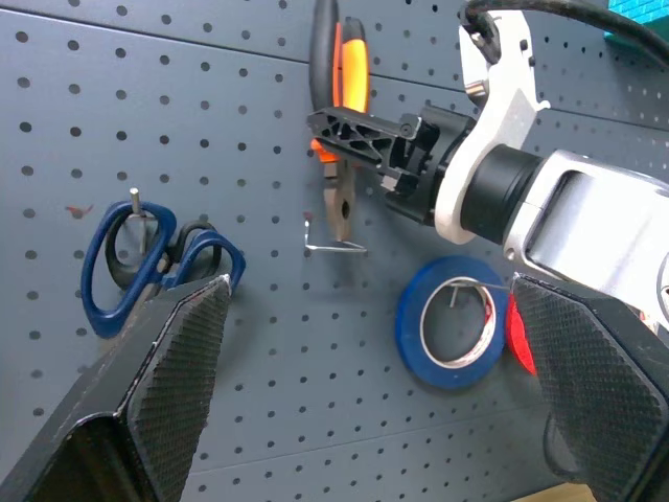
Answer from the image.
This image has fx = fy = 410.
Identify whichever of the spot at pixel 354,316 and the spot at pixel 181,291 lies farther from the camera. The spot at pixel 354,316.
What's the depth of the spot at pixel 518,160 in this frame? About 19.8 cm.
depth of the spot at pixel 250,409 About 30.6 cm.
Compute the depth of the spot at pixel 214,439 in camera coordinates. About 29.8 cm.
